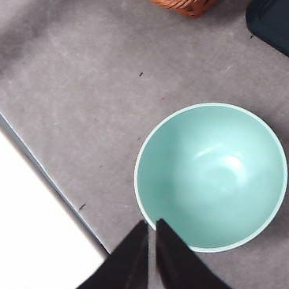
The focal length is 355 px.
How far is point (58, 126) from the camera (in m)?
0.411
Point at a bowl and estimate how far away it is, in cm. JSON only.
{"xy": [211, 175], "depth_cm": 33.2}
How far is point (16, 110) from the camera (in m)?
0.440
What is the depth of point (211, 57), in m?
0.374
